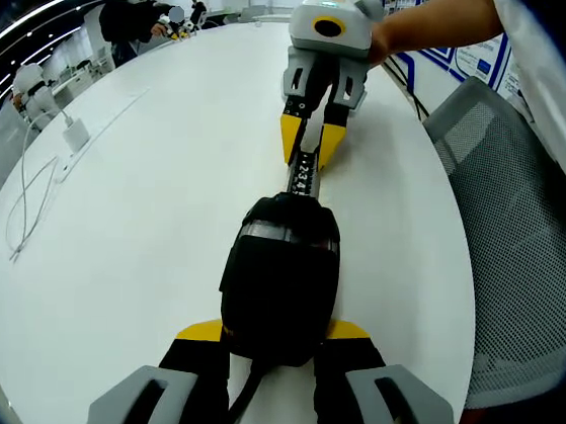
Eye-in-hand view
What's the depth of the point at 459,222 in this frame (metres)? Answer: about 0.195 metres
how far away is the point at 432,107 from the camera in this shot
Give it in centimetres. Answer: about 188.9 centimetres
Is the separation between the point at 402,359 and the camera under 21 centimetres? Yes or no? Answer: yes
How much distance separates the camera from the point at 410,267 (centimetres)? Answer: about 16.3 centimetres
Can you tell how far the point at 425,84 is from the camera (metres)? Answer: about 1.897 metres
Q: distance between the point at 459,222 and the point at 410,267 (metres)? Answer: about 0.111 metres
